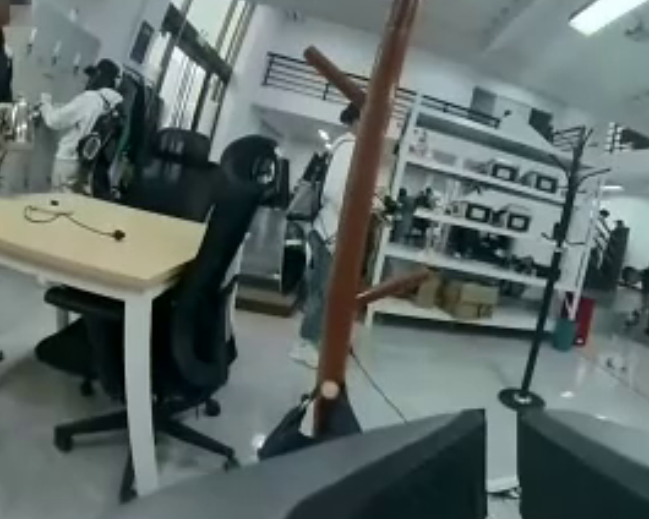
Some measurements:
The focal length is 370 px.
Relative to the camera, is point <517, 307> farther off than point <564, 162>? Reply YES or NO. YES
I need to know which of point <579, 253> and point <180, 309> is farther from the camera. point <579, 253>
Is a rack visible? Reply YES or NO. YES
